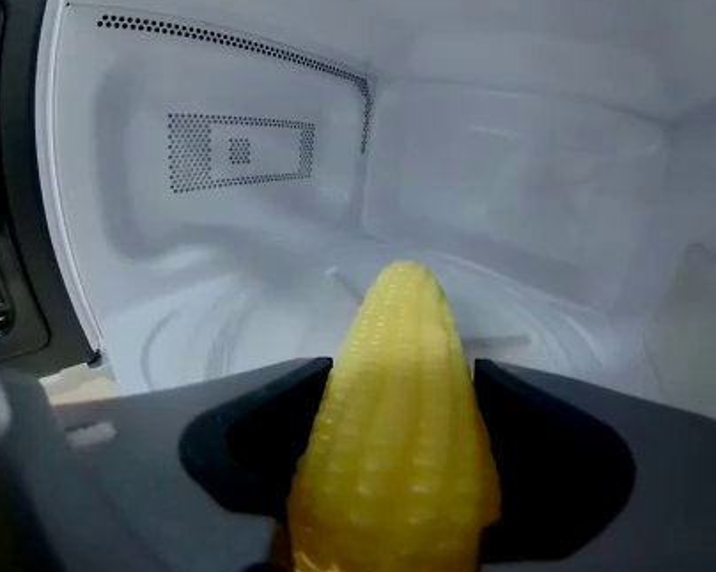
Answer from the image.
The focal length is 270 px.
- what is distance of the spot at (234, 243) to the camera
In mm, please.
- 213 mm
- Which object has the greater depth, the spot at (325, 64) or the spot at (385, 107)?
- The spot at (385, 107)
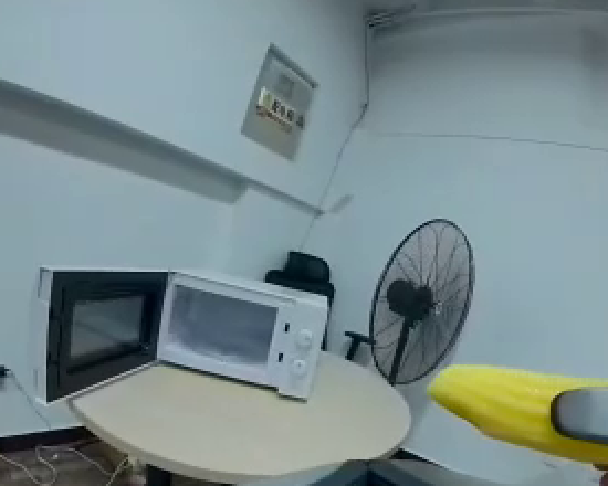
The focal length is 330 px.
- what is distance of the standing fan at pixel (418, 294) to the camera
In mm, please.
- 1425 mm
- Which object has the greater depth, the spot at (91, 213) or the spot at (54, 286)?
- The spot at (91, 213)
